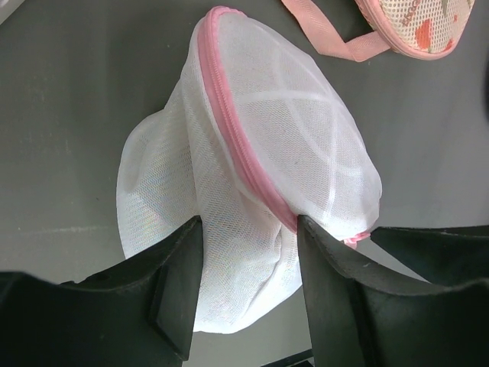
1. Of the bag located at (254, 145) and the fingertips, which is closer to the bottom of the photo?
the fingertips
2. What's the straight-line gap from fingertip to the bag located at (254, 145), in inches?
1.6 inches
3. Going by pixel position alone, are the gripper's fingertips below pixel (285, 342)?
no
